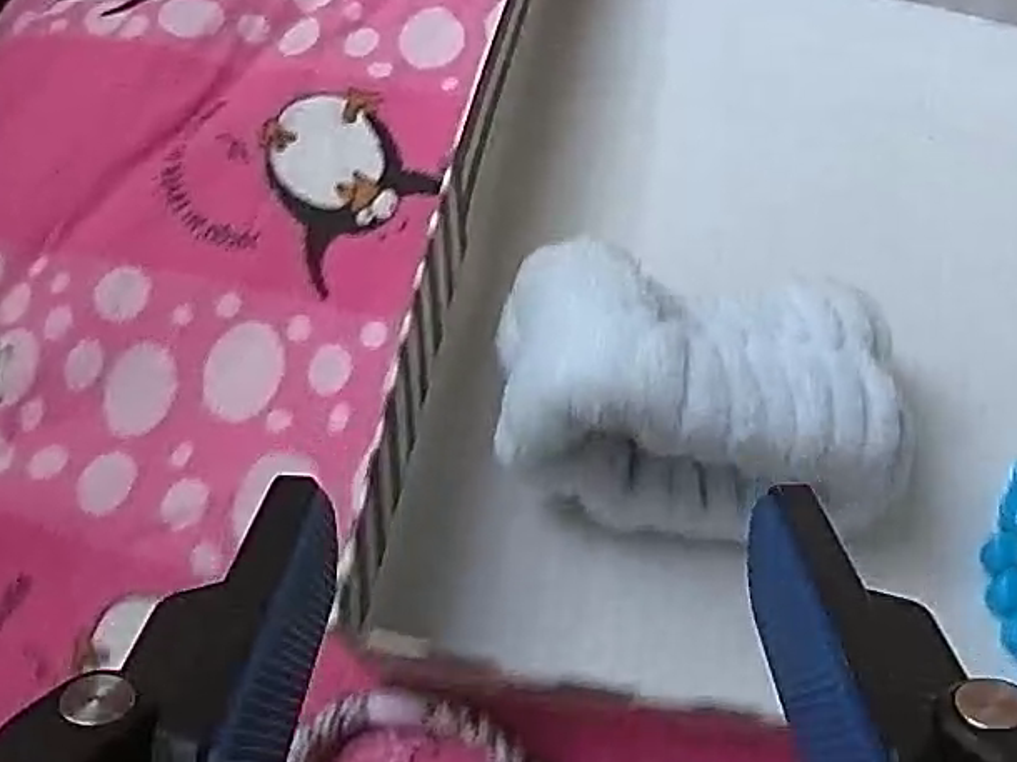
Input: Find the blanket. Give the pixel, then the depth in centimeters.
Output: (85, 210), 25 cm
